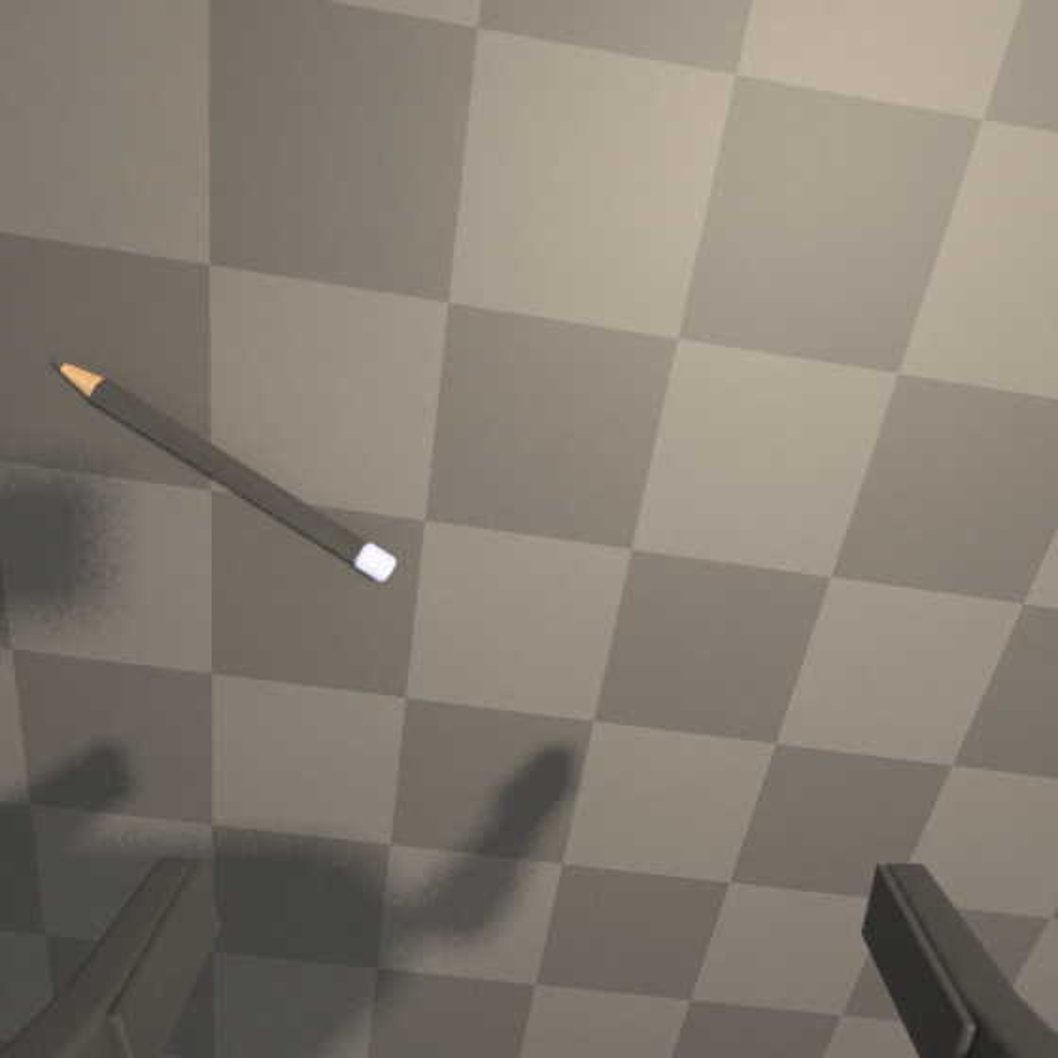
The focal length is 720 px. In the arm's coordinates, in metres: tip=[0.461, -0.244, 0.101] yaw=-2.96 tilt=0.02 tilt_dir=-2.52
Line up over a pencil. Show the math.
Pencil: at (229, 471)
Going straight down, the gripper lands at: (531, 606)
Error right in the image ≈ -0.080 m
Error up in the image ≈ 0.044 m
Image right, in the arm's axes = (cos(yaw), sin(yaw)) = (cos(-2.96), sin(-2.96)) = (-0.984, -0.181)
Image up, in the arm's axes = (-sin(yaw), cos(yaw)) = (0.181, -0.984)
Move = error right × image right + error up × image up = -0.080 × (-0.984, -0.181) + 0.044 × (0.181, -0.984) = (0.087, -0.029) m
Goal = tip + move = (0.461, -0.244) + (0.087, -0.029) = (0.548, -0.273) m
Distance to move = √(0.087² + (-0.029)²) = 0.092 m
Lined up to begin with (within 0.02 m)? 0.092 ≥ 0.02, so no
